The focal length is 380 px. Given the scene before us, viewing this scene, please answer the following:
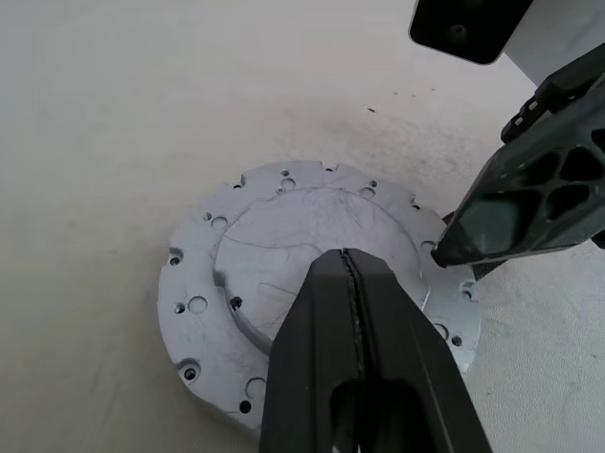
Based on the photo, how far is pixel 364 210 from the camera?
0.412 feet

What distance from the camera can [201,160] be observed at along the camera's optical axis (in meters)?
0.185

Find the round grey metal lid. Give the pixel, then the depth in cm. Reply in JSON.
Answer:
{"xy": [281, 245], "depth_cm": 11.4}

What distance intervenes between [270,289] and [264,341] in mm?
15

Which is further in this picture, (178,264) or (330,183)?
(330,183)

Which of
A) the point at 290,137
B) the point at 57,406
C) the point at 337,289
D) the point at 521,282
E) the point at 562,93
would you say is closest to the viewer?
the point at 337,289

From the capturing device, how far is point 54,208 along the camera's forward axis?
14.8 cm

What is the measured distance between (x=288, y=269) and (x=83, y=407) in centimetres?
7.1

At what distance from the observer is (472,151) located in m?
0.243

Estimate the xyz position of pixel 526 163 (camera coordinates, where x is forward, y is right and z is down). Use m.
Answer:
(0.094, 0.056, -0.016)

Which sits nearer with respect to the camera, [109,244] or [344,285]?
[344,285]

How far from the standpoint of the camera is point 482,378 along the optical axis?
5.48 inches

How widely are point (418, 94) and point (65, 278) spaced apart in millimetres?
254

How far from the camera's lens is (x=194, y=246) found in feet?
0.379

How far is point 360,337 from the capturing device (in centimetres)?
6.4

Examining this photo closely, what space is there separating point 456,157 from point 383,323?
198 mm

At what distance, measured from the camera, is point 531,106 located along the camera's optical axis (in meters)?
0.144

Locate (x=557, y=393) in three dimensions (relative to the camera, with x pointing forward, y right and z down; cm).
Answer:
(14.2, 9.7, 6.4)
